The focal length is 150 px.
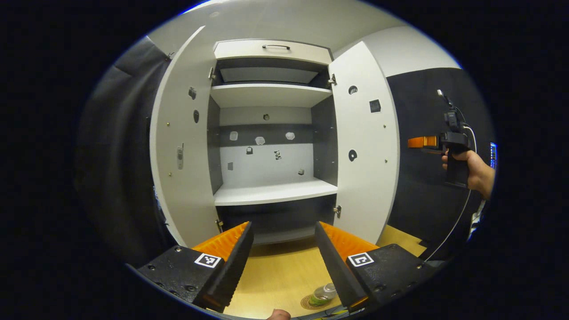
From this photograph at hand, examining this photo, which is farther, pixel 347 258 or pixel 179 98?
pixel 179 98

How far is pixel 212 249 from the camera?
0.080 metres

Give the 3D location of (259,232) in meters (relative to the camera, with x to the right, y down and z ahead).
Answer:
(-0.099, 0.337, 0.528)

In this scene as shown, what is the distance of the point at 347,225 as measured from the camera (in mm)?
433

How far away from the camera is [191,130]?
11.04 inches

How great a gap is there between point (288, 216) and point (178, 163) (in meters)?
0.590

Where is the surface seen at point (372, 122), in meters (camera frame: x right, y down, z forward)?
(0.243, -0.124, 0.318)

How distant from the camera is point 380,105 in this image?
277 mm

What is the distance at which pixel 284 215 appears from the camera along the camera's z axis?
682 millimetres

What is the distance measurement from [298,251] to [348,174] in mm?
453

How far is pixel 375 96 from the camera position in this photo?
28.2 centimetres

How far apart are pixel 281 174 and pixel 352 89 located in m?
0.565

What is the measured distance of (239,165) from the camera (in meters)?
0.696

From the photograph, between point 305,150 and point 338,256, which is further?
point 305,150

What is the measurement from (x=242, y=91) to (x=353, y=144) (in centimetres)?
45.5

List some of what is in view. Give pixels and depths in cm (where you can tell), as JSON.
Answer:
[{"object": "pale wooden tabletop", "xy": [275, 275]}, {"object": "cabinet", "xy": [271, 133], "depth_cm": 71.8}, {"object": "round coaster", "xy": [311, 303]}]

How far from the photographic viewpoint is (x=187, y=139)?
0.851 feet
